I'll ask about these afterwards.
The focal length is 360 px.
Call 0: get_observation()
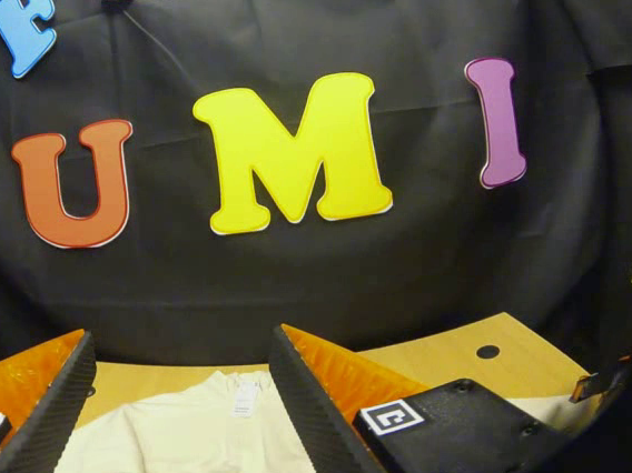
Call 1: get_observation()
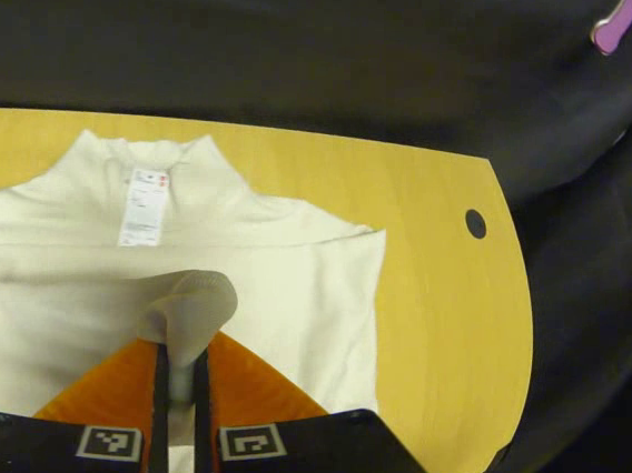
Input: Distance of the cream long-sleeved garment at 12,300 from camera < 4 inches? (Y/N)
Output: N
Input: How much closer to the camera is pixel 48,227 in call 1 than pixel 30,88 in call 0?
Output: 12.7 inches
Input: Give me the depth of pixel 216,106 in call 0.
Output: 22.5 inches
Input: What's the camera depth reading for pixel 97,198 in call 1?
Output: 9.9 inches
